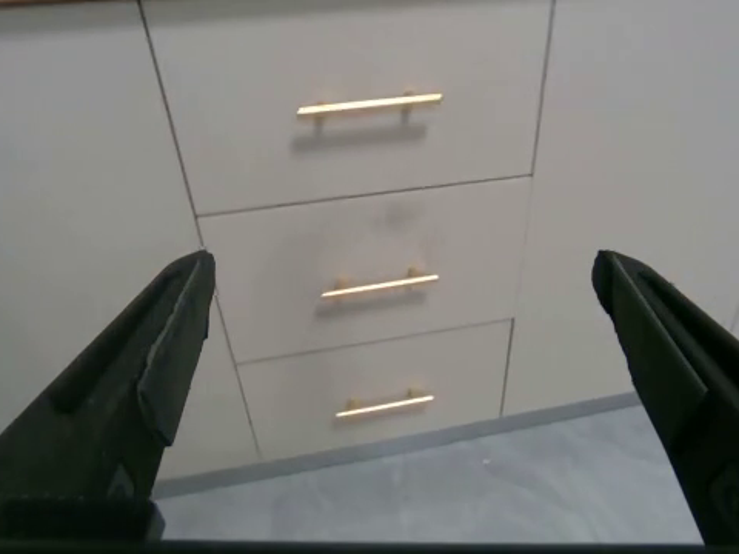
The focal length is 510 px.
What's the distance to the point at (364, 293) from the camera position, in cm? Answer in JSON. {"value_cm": 71}
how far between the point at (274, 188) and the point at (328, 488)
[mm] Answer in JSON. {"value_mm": 517}
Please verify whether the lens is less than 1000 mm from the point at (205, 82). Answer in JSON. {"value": true}
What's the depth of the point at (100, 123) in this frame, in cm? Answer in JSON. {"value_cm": 51}
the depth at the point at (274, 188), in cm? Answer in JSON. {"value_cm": 59}
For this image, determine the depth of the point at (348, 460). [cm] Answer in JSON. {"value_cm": 88}
